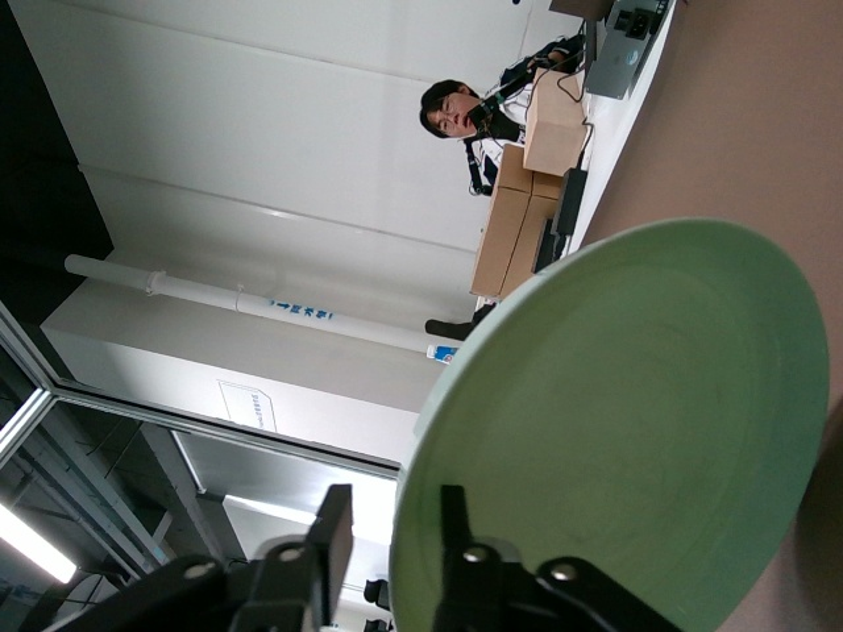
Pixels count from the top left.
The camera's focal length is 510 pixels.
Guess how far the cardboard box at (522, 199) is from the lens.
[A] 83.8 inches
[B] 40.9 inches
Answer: [B]
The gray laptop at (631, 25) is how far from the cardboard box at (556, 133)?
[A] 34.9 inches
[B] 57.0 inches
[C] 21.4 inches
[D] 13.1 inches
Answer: [D]
